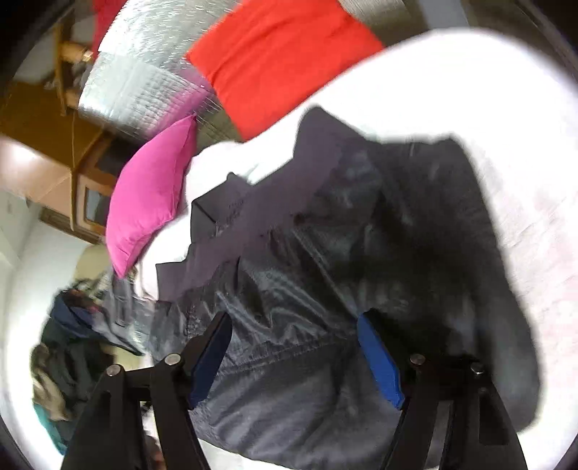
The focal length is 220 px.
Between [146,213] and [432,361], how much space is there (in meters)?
0.463

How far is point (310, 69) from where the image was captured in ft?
1.057

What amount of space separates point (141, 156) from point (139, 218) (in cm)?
21.8

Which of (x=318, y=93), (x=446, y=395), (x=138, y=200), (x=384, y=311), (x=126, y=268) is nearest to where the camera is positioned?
(x=446, y=395)

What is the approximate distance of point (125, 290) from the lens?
21.63 inches

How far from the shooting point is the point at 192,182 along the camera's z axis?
1.329ft

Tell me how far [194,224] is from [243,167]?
0.134m

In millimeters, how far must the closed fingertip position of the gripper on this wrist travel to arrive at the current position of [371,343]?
52

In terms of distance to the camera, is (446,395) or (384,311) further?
(384,311)

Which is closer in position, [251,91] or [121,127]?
[251,91]

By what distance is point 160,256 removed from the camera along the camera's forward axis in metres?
0.465

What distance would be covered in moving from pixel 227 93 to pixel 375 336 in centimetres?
56.6

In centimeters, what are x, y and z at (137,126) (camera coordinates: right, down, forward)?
(-56.5, -46.5, 55.9)

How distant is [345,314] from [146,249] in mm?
560

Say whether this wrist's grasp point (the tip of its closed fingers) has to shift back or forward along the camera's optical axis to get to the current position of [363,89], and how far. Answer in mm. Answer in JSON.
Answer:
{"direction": "forward", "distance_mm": 116}

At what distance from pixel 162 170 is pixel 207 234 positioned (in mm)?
201

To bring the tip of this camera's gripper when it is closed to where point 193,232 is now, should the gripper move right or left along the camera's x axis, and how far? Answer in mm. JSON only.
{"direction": "left", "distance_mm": 177}

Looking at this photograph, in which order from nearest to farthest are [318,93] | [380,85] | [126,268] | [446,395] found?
[446,395] < [380,85] < [318,93] < [126,268]

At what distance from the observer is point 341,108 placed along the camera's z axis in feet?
0.854

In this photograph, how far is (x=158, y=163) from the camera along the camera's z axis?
0.400 metres

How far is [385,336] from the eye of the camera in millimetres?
86

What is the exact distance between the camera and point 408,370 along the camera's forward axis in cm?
6.5

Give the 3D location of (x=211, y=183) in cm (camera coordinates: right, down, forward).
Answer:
(-15.5, -13.4, 38.5)

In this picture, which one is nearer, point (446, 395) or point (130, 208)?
point (446, 395)

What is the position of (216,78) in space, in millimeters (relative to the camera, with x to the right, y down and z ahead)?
(-196, -446, 409)

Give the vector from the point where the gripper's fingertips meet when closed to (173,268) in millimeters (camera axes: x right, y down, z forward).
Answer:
(-211, -12, 219)

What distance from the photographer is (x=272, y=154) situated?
328 mm
